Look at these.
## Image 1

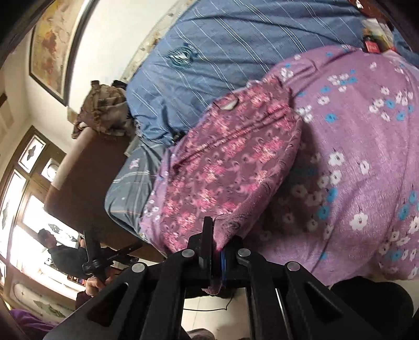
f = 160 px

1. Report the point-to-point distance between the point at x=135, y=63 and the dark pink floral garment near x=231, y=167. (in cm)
101.0 centimeters.
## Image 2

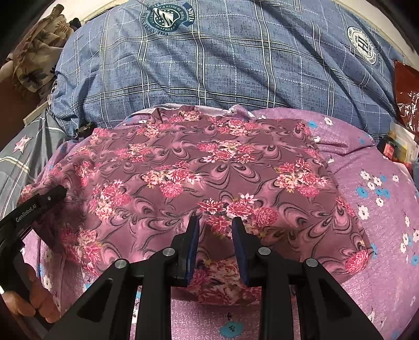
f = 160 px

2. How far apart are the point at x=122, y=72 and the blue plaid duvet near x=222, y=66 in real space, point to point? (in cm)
24.4 centimeters.
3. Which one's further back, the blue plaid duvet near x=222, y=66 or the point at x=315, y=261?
The blue plaid duvet near x=222, y=66.
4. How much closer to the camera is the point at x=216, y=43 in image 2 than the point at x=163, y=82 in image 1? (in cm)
36.1 centimeters.
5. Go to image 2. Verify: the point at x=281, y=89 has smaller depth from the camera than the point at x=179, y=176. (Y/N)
N.
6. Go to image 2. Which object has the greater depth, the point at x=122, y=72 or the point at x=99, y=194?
The point at x=122, y=72.
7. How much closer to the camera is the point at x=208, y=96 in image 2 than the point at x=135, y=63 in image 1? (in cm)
45.9 centimeters.
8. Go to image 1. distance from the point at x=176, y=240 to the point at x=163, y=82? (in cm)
65.2 centimeters.
